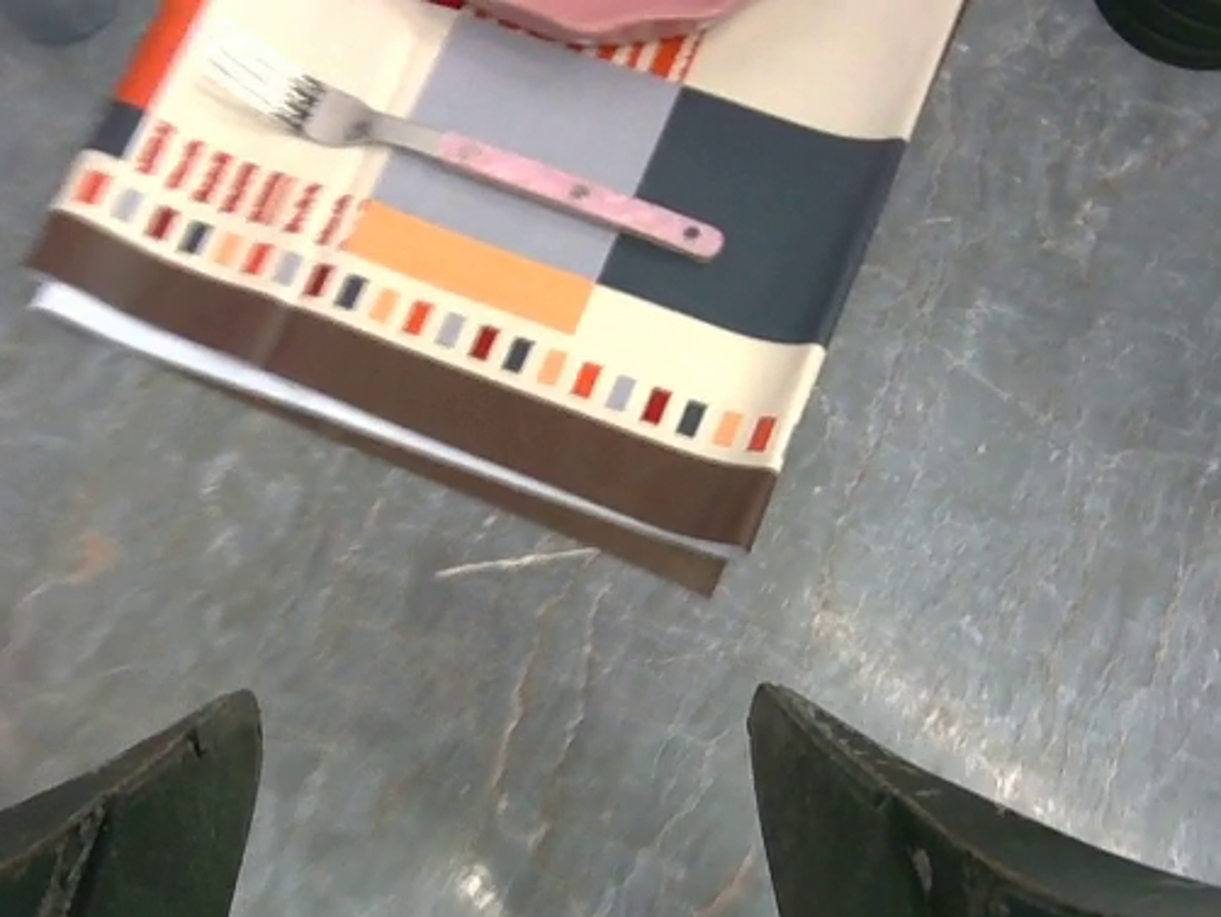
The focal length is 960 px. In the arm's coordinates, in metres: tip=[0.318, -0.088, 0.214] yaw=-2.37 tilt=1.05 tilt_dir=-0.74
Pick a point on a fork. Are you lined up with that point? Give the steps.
Fork: pixel (259, 79)
Spot straight below the gripper: (568, 732)
Error right in the image ≈ -0.122 m
Error up in the image ≈ 0.263 m
Image right, in the arm's axes = (cos(yaw), sin(yaw)) = (cos(-2.37), sin(-2.37)) = (-0.717, -0.697)
Image up, in the arm's axes = (-sin(yaw), cos(yaw)) = (0.697, -0.717)
Move = error right × image right + error up × image up = -0.122 × (-0.717, -0.697) + 0.263 × (0.697, -0.717) = (0.271, -0.104) m
Goal = tip + move = (0.318, -0.088) + (0.271, -0.104) = (0.589, -0.192) m
Distance to move = √(0.271² + (-0.104)²) = 0.290 m
Lined up (within 0.02 m)? 0.290 ≥ 0.02, so no
